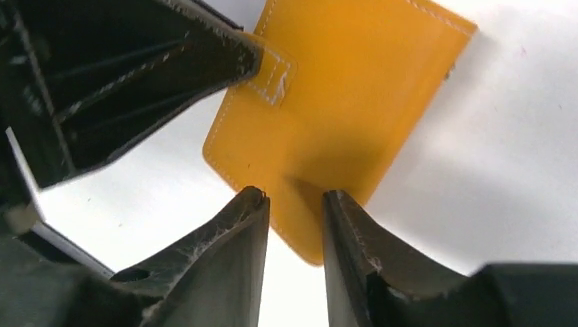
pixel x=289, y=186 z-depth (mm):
168
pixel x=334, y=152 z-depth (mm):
153
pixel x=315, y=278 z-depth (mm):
206
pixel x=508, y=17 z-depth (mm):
142
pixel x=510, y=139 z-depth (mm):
154
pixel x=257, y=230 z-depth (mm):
128
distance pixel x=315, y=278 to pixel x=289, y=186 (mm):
60
